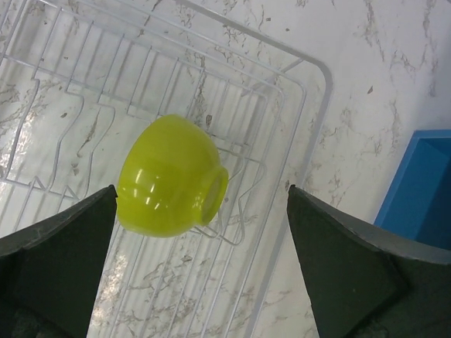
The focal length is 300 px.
Input: What left-right shift would put the TCP in line with the glossy lime-green bowl at (173, 179)?
Output: Left by 0.8 inches.
Input: how much further does the gripper need to advance to be level with the glossy lime-green bowl at (173, 179)
Output: 2.0 inches.
